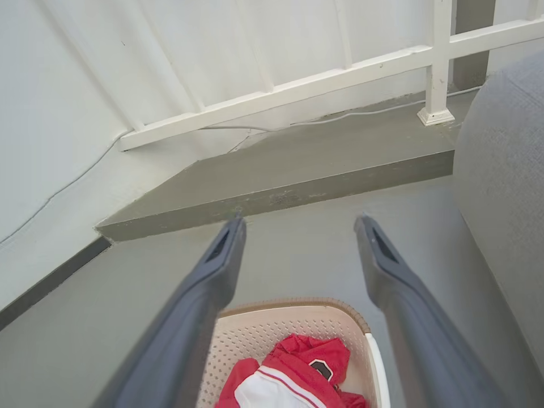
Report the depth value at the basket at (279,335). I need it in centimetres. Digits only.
43.1
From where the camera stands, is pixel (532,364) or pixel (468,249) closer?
pixel (532,364)
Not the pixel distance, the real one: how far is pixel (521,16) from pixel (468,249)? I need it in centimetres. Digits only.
56.0
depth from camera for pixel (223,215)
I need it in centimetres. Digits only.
76.3
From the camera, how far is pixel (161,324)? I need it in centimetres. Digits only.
6.5
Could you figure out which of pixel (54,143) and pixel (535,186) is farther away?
pixel (54,143)
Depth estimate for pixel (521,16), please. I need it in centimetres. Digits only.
56.8
